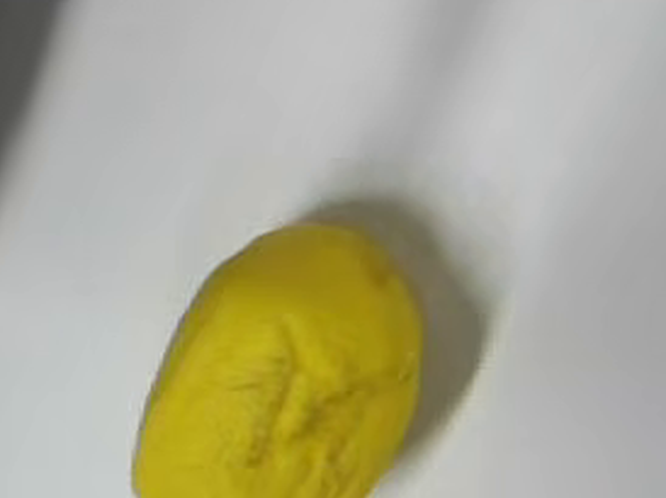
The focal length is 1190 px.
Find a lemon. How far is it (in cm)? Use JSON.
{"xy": [278, 399], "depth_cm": 19.6}
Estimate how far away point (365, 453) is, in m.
0.201
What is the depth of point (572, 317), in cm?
21.4
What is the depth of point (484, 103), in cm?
21.0
